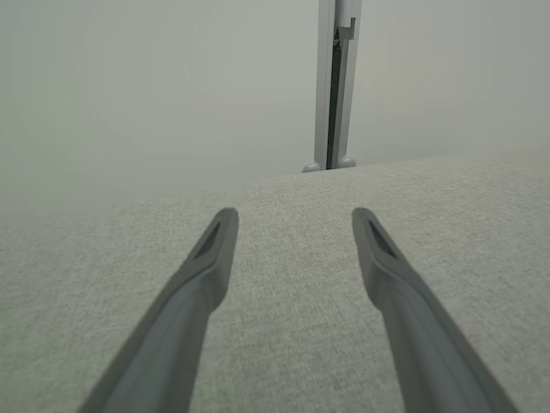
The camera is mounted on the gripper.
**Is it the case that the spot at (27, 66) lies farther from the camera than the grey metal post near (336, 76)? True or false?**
false

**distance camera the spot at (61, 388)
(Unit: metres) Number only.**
0.119

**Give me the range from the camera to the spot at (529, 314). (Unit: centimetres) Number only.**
12.8

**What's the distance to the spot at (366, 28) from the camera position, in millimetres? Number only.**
557

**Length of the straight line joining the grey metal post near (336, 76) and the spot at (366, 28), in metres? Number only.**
0.100

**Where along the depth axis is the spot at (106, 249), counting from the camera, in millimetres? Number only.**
204

